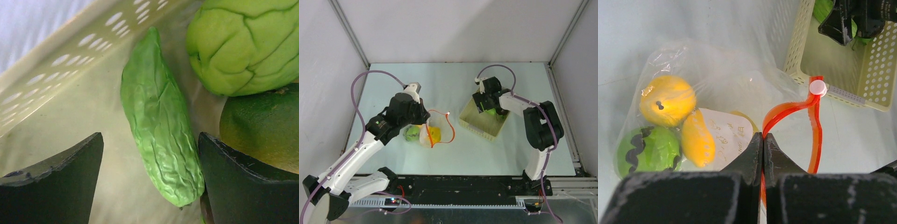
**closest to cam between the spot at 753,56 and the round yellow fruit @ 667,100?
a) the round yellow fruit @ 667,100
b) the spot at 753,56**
a)

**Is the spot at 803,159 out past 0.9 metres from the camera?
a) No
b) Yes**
a)

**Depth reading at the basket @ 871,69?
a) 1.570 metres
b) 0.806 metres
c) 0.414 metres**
c)

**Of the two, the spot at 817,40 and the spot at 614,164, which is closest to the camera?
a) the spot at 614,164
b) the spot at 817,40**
a)

